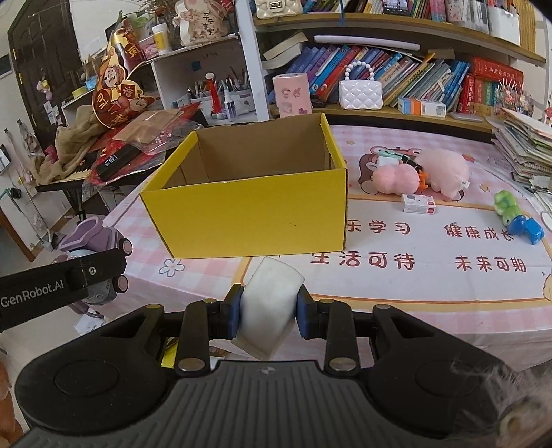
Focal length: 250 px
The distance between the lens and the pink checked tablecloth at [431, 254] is 11.4 inches.
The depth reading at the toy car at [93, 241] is 5.9 inches.
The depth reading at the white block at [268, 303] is 4.6 inches.
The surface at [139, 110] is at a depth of 34.1 inches.
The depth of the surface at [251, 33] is 22.4 inches.
